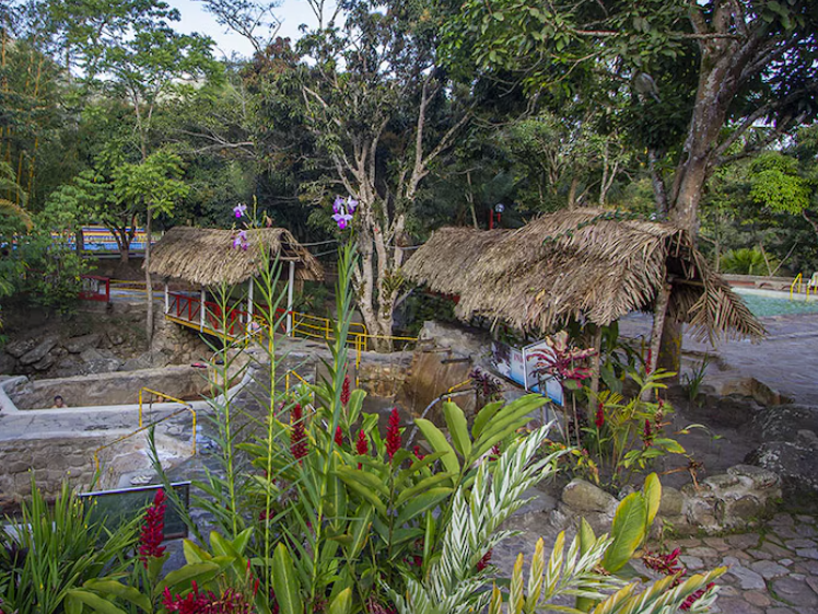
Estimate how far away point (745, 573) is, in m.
3.537
